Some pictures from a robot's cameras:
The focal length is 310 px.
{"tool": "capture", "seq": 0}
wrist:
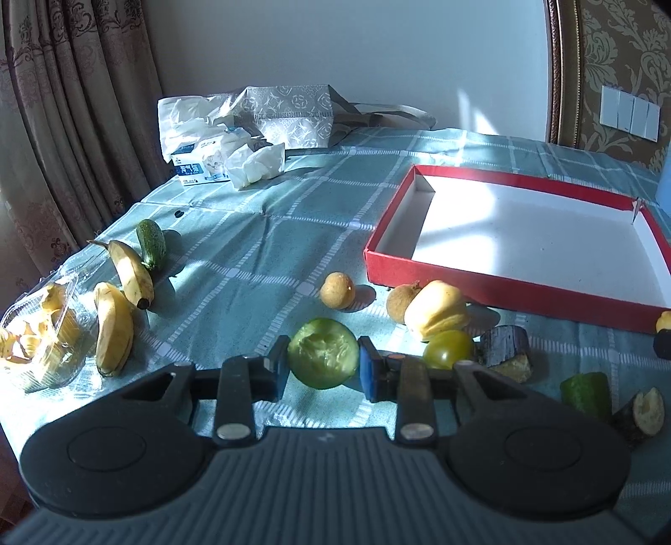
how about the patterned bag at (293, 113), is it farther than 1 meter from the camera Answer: no
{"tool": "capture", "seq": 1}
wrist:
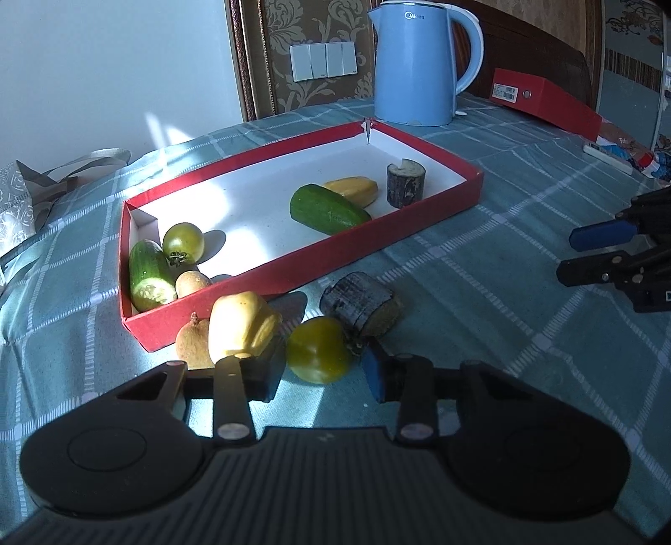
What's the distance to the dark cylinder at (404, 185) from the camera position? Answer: 0.258 meters.
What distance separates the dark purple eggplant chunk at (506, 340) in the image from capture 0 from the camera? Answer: It's roughly 0.161 meters from the lens.
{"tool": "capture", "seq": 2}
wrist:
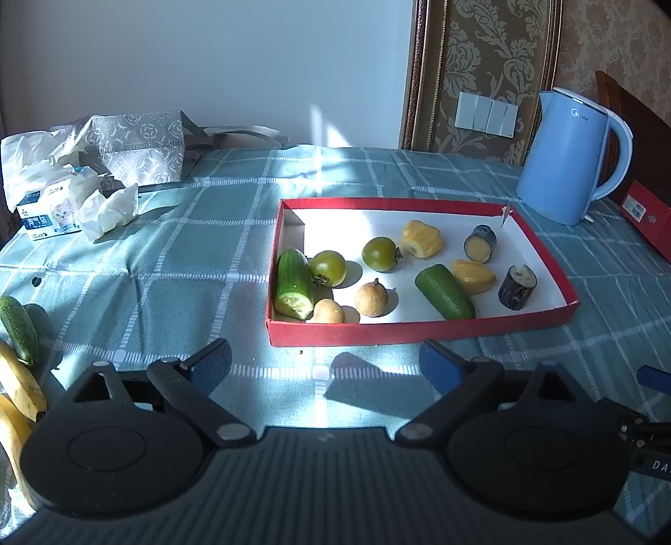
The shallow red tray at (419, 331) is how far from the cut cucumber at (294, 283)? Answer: It's about 0.110 meters.
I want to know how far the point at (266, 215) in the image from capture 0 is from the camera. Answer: I'd estimate 0.391 meters.
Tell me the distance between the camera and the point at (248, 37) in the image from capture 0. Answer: The depth is 0.725 meters.
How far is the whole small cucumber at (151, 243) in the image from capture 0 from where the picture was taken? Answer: Approximately 0.336 meters.
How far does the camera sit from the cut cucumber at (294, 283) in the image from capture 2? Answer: Somewhere near 0.255 meters.
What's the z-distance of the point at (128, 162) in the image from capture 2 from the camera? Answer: 0.422 meters.
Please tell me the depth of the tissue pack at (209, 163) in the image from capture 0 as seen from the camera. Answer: 0.496 meters or so.
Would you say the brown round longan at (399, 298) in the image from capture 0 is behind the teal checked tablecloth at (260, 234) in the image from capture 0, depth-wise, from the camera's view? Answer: no
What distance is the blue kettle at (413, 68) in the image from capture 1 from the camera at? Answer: The camera is 0.430 meters from the blue kettle at (413, 68) in the image from capture 1.
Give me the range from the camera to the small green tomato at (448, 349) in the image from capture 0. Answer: 0.171 meters or so.
